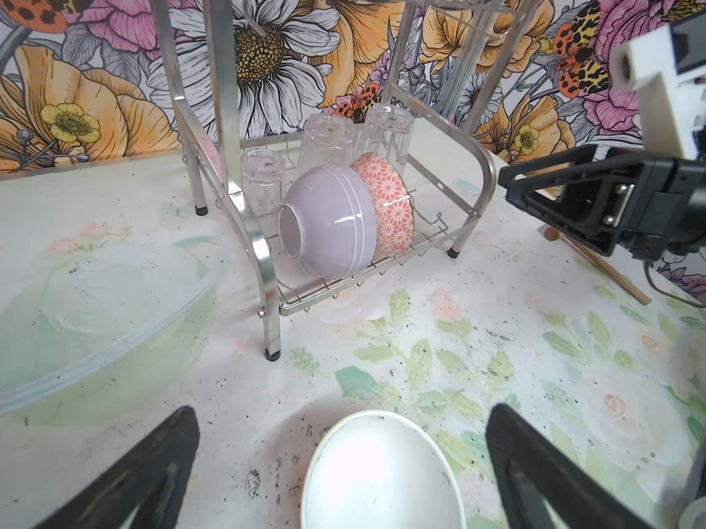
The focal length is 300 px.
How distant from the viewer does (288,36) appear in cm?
50.0

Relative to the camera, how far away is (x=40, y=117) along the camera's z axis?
1.268 feet

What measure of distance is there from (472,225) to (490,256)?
0.336ft

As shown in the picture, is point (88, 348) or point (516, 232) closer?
point (88, 348)

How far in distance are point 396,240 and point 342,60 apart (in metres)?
0.46

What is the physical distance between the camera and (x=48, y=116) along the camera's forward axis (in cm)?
39.0

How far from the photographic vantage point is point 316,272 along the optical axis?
0.30 meters

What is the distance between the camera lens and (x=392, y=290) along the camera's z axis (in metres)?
0.41

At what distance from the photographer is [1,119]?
36.6 centimetres

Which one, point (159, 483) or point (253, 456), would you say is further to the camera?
point (253, 456)

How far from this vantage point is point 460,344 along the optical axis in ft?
1.24

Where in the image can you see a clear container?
(69, 321)

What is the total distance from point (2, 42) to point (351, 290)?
1.618 feet

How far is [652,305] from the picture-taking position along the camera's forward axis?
0.51 metres

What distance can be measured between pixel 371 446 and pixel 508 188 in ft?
0.78

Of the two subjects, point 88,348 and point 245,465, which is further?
point 88,348

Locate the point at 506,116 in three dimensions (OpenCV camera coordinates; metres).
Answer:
(0.393, -0.357, 0.764)

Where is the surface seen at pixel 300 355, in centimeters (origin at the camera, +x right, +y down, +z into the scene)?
(-5.7, 9.1, 32.3)
